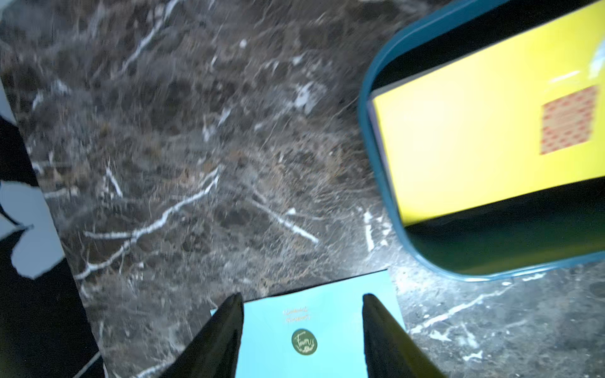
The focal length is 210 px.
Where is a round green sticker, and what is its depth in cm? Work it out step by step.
Location: (303, 339)
Endpoints: (296, 330), (312, 353)
Size in pixels = sqrt((312 - 296)^2 + (353 - 330)^2) = 28 px
Physical size ≈ 3.1 cm
Depth = focal length * physical size / size in pixels = 210 * 3.1 / 28 = 23.2 cm
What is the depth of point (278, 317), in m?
0.250
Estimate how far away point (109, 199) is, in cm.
28.5
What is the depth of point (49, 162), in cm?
30.1
